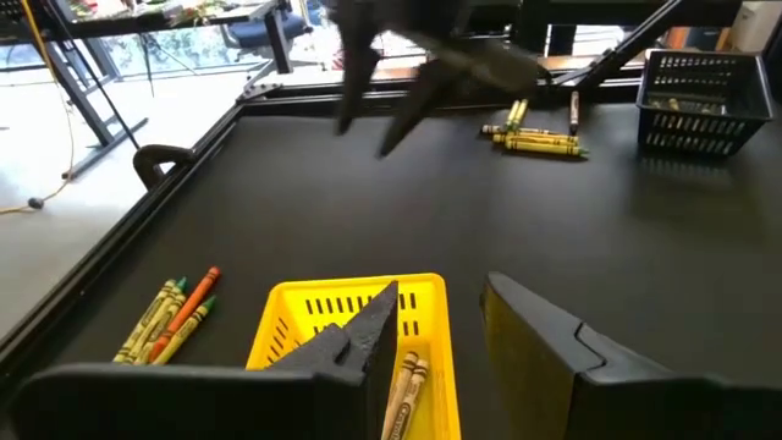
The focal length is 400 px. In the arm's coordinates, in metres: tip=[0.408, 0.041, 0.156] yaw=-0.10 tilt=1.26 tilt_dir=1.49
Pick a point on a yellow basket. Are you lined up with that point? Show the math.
Yellow basket: pixel (308, 304)
Going straight down, the gripper lands: below the image
Error right in the image ≈ -0.080 m
Error up in the image ≈ 0.103 m
Image right, in the arm's axes = (cos(yaw), sin(yaw)) = (cos(-0.10), sin(-0.10)) = (0.995, -0.100)
Image up, in the arm's axes = (-sin(yaw), cos(yaw)) = (0.100, 0.995)
Move = error right × image right + error up × image up = -0.080 × (0.995, -0.100) + 0.103 × (0.100, 0.995) = (-0.069, 0.110) m
New position = tip + move = (0.408, 0.041) + (-0.069, 0.110) = (0.339, 0.151) m
Length of the move = √((-0.069)² + 0.110²) = 0.130 m
Lined up (within 0.02 m)? 0.130 ≥ 0.02, so no
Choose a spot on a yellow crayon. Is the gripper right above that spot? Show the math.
Yellow crayon: pixel (169, 285)
Going straight down, the gripper lands: below the image
Error right in the image ≈ -0.221 m
Error up in the image ≈ 0.164 m
Image right, in the arm's axes = (cos(yaw), sin(yaw)) = (cos(-0.10), sin(-0.10)) = (0.995, -0.100)
Image up, in the arm's axes = (-sin(yaw), cos(yaw)) = (0.100, 0.995)
Move = error right × image right + error up × image up = -0.221 × (0.995, -0.100) + 0.164 × (0.100, 0.995) = (-0.203, 0.185) m
New position = tip + move = (0.408, 0.041) + (-0.203, 0.185) = (0.205, 0.226) m
Length of the move = √((-0.203)² + 0.185²) = 0.275 m
Lined up (within 0.02 m)? 0.275 ≥ 0.02, so no
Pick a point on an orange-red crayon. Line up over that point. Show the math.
Orange-red crayon: pixel (202, 289)
Going straight down, the gripper lands: below the image
Error right in the image ≈ -0.190 m
Error up in the image ≈ 0.158 m
Image right, in the arm's axes = (cos(yaw), sin(yaw)) = (cos(-0.10), sin(-0.10)) = (0.995, -0.100)
Image up, in the arm's axes = (-sin(yaw), cos(yaw)) = (0.100, 0.995)
Move = error right × image right + error up × image up = -0.190 × (0.995, -0.100) + 0.158 × (0.100, 0.995) = (-0.173, 0.176) m
New position = tip + move = (0.408, 0.041) + (-0.173, 0.176) = (0.235, 0.217) m
Length of the move = √((-0.173)² + 0.176²) = 0.247 m
Lined up before moving (within 0.02 m)? 0.247 ≥ 0.02, so no
